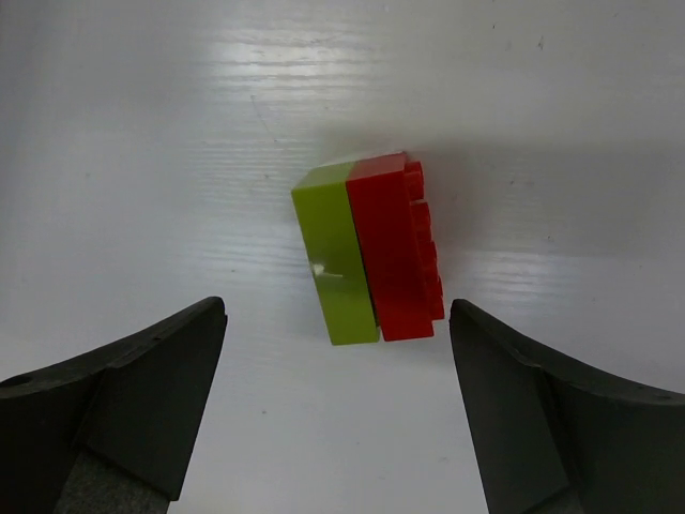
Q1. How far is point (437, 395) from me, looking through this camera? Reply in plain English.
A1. Point (437, 395) lies at roughly 20.4 cm from the camera.

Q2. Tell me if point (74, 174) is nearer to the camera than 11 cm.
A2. no

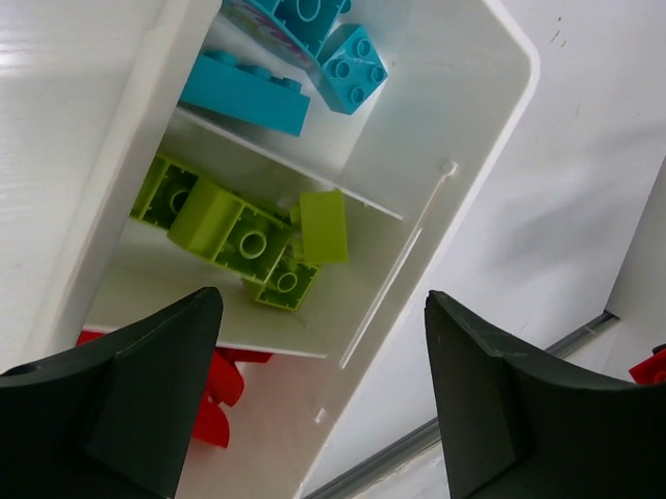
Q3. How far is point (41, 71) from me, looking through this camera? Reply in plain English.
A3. Point (41, 71) lies at roughly 16.1 cm from the camera.

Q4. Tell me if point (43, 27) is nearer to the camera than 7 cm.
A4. no

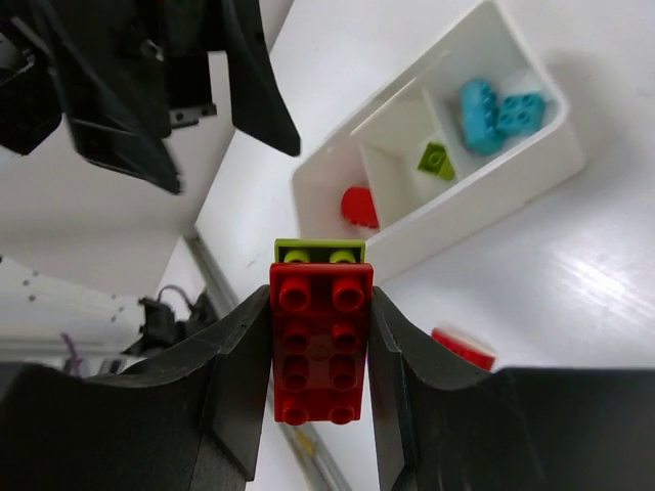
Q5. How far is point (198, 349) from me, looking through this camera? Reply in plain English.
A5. Point (198, 349) lies at roughly 8.6 cm from the camera.

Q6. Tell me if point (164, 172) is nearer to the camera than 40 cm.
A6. yes

